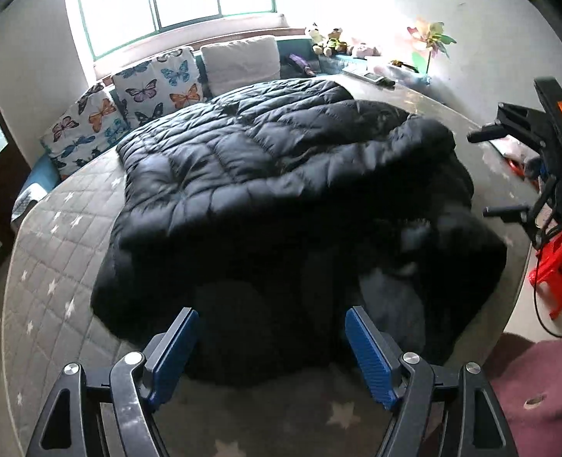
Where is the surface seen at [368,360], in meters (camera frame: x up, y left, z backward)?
(-0.051, -0.035, -0.077)

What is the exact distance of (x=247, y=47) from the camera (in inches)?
60.31

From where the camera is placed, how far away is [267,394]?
137 mm

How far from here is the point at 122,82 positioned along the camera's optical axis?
121.2 cm

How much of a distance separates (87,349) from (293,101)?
43.1 cm

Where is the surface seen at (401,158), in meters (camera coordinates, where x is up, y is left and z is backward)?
(0.056, -0.094, -0.160)

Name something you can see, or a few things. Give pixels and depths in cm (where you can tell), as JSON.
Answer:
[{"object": "red plastic stool", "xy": [557, 275]}, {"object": "grey pillow", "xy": [240, 64], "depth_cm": 158.3}, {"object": "grey star-patterned quilted mat", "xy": [50, 286]}, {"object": "pinwheel", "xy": [429, 39]}, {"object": "large black quilted puffer coat", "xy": [271, 178]}, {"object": "maroon cloth", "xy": [541, 402]}]

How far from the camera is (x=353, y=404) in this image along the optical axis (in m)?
0.128

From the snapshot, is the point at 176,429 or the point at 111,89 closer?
the point at 176,429

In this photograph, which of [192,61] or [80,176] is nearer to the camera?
[80,176]

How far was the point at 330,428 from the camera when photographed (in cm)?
11.6

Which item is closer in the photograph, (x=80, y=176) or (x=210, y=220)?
(x=210, y=220)

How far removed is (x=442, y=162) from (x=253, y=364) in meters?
0.222

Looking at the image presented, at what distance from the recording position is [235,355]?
13.9 cm

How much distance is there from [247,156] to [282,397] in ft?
0.715

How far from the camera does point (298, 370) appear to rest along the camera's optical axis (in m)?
0.146

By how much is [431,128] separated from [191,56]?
6.391ft

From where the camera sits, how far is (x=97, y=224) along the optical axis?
25.9 cm
